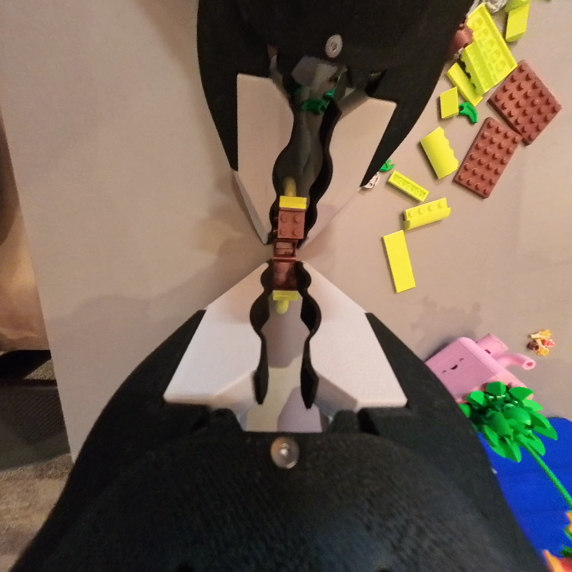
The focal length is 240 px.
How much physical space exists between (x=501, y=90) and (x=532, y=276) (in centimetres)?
14.9

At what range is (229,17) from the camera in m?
0.080

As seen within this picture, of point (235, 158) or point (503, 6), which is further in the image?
point (503, 6)

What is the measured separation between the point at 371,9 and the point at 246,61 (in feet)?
0.145

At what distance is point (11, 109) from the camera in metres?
0.156

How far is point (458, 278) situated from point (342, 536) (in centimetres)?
21.8

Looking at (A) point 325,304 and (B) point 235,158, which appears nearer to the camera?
(A) point 325,304

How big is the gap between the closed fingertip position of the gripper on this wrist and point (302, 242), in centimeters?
2.9

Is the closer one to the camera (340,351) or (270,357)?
(340,351)

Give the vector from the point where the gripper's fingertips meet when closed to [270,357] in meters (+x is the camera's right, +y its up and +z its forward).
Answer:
(-0.013, -0.076, 0.051)

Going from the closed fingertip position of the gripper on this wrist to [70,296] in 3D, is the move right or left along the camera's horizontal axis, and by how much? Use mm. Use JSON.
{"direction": "left", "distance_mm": 163}

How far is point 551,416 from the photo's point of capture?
23.8 cm

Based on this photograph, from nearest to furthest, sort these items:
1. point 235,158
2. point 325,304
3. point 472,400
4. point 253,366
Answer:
1. point 253,366
2. point 325,304
3. point 235,158
4. point 472,400

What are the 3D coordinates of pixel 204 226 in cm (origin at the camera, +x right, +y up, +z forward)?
(-6.1, 4.5, 18.0)

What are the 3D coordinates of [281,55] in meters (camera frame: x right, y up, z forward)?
(-0.001, 0.086, 0.089)

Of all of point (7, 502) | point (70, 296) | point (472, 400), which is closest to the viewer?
point (472, 400)

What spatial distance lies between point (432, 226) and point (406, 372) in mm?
164

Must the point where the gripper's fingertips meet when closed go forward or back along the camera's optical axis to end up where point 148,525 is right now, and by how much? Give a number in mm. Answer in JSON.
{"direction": "back", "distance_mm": 112}

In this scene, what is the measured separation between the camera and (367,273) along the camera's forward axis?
196 millimetres

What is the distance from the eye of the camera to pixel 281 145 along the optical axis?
115mm

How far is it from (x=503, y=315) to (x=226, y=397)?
25.5 centimetres

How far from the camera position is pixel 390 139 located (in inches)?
4.53

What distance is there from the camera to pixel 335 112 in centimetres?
10.7

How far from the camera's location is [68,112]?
159mm

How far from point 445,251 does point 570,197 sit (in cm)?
11.0

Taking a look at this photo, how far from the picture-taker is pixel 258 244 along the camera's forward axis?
0.185m

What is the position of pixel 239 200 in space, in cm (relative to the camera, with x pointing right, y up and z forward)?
(-3.5, 6.3, 17.8)
